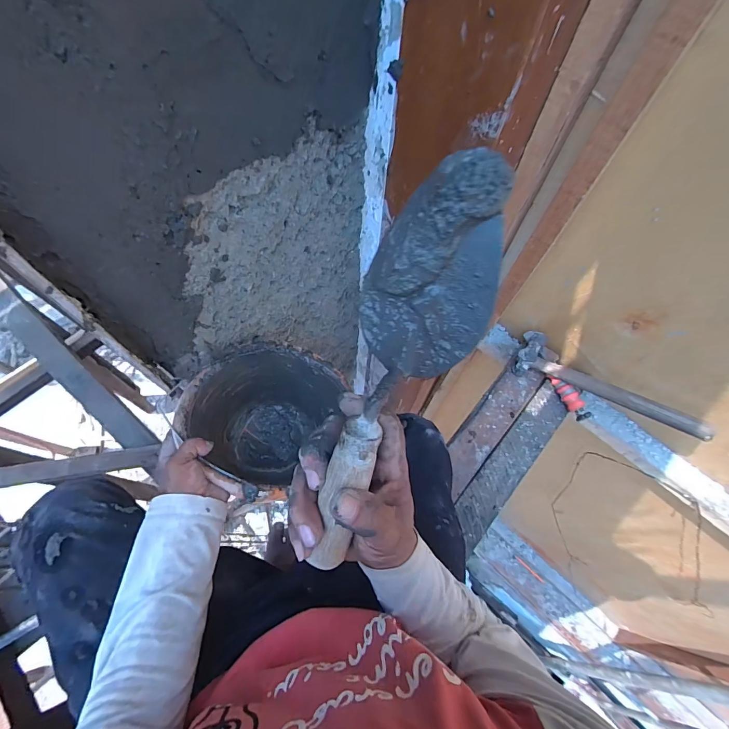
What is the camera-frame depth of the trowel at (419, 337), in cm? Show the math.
Edges: (420, 184), (341, 564)
Actual span parallel to the image plane ≈ 26.6 cm
Span in pixels = sqrt((420 - 341)^2 + (564 - 184)^2) = 388 px
Focal length ≈ 360 px
Depth = focal length * actual span / span in pixels = 360 * 26.6 / 388 = 24.7 cm
